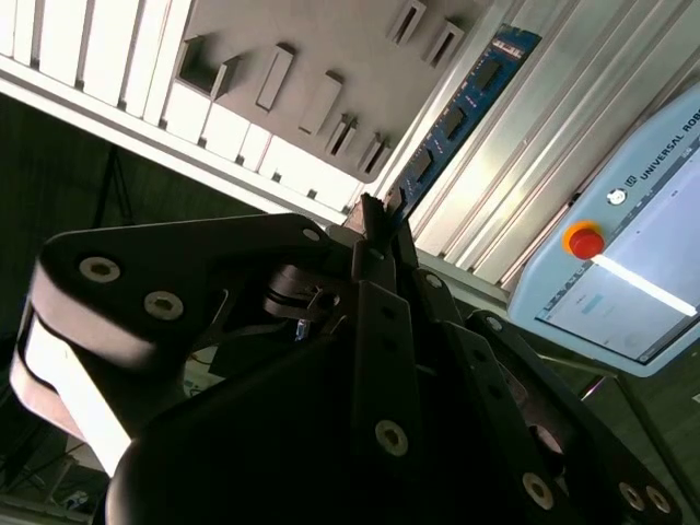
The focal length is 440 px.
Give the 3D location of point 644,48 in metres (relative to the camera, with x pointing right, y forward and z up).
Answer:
(0.251, 0.364, 0.179)

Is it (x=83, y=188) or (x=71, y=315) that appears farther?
(x=83, y=188)

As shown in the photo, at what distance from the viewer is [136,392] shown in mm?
71

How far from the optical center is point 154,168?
1279 millimetres

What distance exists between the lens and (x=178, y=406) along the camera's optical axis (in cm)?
6.5

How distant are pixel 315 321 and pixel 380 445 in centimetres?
5.2

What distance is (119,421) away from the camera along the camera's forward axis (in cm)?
6.5

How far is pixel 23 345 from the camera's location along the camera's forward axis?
8.4 centimetres

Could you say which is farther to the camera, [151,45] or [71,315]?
[151,45]

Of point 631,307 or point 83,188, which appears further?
point 83,188

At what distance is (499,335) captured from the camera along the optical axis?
12.2cm

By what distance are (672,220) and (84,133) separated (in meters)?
1.385

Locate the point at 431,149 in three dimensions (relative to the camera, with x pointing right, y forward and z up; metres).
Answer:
(0.028, 0.149, 0.038)

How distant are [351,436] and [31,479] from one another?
8.410 feet

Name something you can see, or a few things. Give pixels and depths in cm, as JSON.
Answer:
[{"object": "red stop button", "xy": [585, 240], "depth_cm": 40.7}]

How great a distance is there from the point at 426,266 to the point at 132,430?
1.451ft

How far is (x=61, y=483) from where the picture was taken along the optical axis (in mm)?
2104

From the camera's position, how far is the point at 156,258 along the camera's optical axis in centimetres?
8.3
